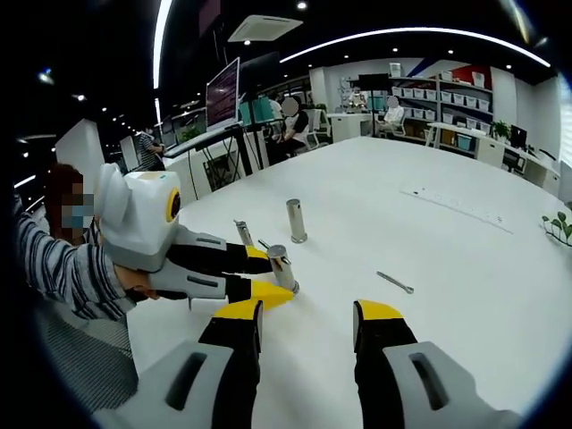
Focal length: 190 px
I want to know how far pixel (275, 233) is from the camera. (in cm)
31 cm.
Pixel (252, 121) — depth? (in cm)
164 cm.
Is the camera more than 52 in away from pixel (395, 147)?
Nope.
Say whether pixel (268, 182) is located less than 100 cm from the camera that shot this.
Yep.
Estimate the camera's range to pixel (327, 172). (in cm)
53 cm.
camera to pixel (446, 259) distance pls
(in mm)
201 mm.
